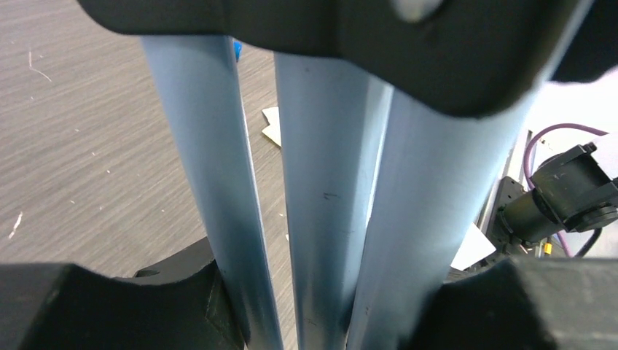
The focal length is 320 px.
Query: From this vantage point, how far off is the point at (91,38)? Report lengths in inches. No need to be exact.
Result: 16 in
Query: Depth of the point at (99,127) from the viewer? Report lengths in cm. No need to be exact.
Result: 34 cm
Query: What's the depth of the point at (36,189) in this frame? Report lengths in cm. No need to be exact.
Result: 29 cm
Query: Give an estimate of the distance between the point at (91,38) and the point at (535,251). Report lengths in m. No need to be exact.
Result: 0.67 m
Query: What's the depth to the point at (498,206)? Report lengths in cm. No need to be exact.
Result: 47 cm
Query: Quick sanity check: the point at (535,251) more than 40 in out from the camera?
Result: no
